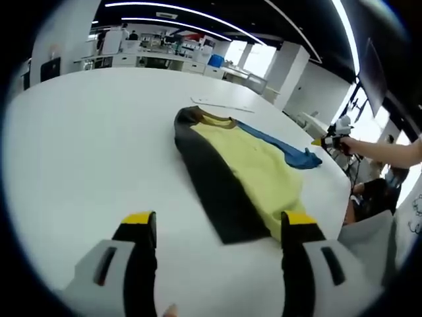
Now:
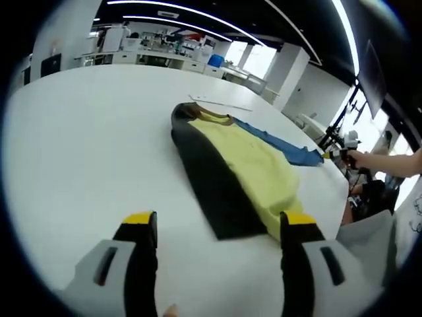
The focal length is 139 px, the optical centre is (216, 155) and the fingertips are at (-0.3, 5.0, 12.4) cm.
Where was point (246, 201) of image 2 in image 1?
[249, 205]
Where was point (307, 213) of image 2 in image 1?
[309, 215]
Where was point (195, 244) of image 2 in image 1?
[200, 248]
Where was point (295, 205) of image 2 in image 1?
[297, 209]
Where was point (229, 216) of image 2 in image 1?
[233, 221]
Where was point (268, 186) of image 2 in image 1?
[271, 190]
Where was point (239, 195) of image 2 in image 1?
[243, 200]
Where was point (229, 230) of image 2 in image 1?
[233, 234]
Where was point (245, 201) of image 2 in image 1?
[249, 206]
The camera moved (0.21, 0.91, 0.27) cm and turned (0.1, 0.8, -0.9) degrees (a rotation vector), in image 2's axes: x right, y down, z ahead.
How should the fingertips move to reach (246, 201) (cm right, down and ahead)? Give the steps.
In image 1: (249, 205)
Lens distortion: small
Corrected for the turn = (249, 205) rotated by (-0.1, -0.8, 0.9) degrees = (246, 206)
Disparity in y = 206 − 201 = 5 px, too small to triangulate
Depth ≈ 18.1 cm
Right of the camera ≈ 4.0 cm
Down from the camera ≈ 6.3 cm
From the fingertips = (right, down, depth) − fingertips = (4.0, 6.3, 18.1) − (-0.3, 5.0, 12.4) = (4.3, 1.3, 5.7) cm
Is that point where the fingertips would close? no
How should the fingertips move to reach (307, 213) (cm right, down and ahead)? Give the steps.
In image 1: (309, 215)
Lens distortion: too large to triangulate
Depth ≈ 23.4 cm
Right of the camera ≈ 19.6 cm
Down from the camera ≈ 12.6 cm
From the fingertips = (right, down, depth) − fingertips = (19.6, 12.6, 23.4) − (-0.3, 5.0, 12.4) = (19.9, 7.6, 11.0) cm
Is that point where the fingertips would close? no
